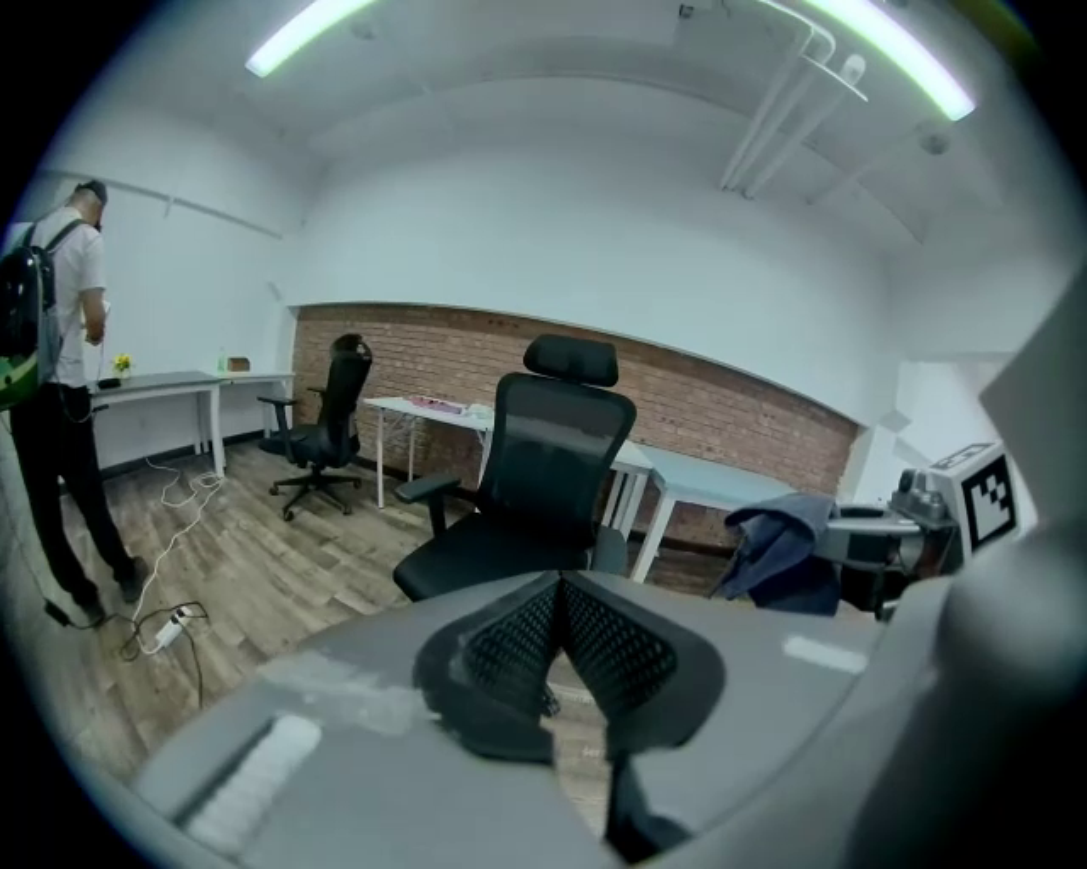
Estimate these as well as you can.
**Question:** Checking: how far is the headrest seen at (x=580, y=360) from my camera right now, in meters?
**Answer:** around 0.867 m

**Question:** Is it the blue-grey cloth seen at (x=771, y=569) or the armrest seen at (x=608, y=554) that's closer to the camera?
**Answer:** the blue-grey cloth

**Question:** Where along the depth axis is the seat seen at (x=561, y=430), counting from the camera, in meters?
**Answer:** around 0.885 m

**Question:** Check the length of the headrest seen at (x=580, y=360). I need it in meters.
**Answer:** around 0.339 m

